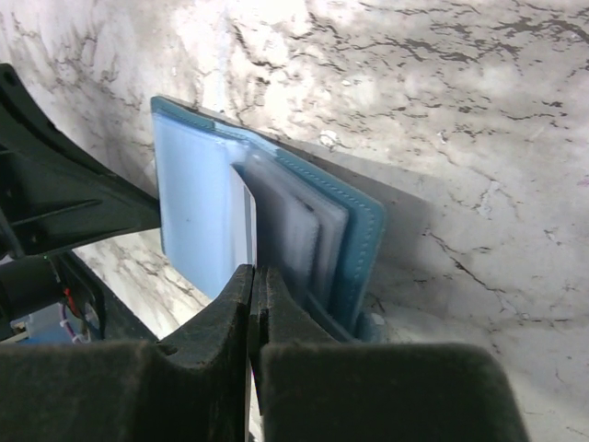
Q1. From the surface at 286,250, how far is the surface at 321,270? I need it in meters.
A1. 0.017 m

Q2. Determine whether the surface at 364,354 or the surface at 497,296 is closer to the camera.
A2. The surface at 364,354

Q3. whats closer to the camera the surface at 101,55 or the surface at 481,91
A3. The surface at 481,91

Q4. How far from the surface at 17,243 is the surface at 101,55? I need it in meters.
A4. 0.124 m

Q5. The surface at 17,243 further away than the surface at 321,270? Yes or no?
A5. Yes

Q6. Please report the distance between the lens and the surface at 286,250. I need it in meters.
A6. 0.156 m

